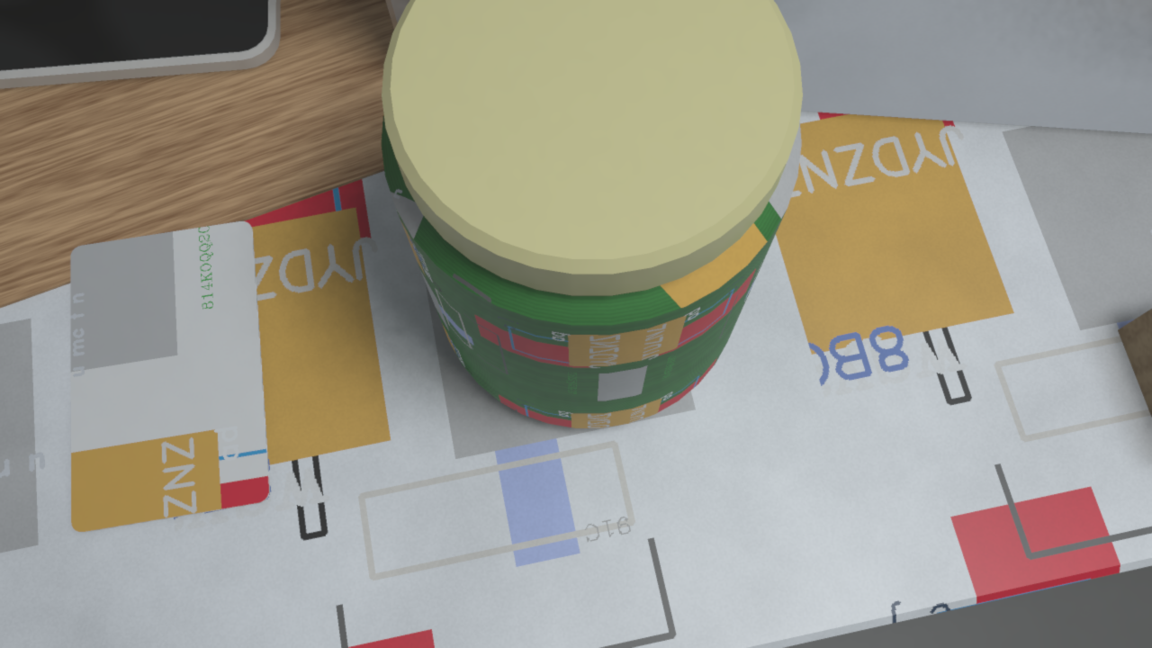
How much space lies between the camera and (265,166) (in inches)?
12.21

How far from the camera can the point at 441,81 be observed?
0.623ft

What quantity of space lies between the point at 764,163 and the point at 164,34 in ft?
0.721

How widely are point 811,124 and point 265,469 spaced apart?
0.637 feet

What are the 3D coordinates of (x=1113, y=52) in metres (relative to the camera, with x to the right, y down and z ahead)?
(0.148, -0.075, 0.275)

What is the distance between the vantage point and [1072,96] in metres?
0.297

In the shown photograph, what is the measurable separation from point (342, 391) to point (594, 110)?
5.36 inches

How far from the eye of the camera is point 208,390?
0.286 meters

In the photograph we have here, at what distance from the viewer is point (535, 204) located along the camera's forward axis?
18.1cm

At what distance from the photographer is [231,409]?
284 mm

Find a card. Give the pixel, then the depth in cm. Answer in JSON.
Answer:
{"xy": [166, 378], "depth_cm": 28.7}

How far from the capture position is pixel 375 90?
31.9cm

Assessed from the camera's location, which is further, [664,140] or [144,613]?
[144,613]

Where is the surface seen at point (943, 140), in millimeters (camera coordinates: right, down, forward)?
(115, -57, 313)

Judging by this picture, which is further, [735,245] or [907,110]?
[907,110]

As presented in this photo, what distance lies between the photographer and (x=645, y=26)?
19.4cm

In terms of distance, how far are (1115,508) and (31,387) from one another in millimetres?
307

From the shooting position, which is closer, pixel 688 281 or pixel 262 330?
pixel 688 281
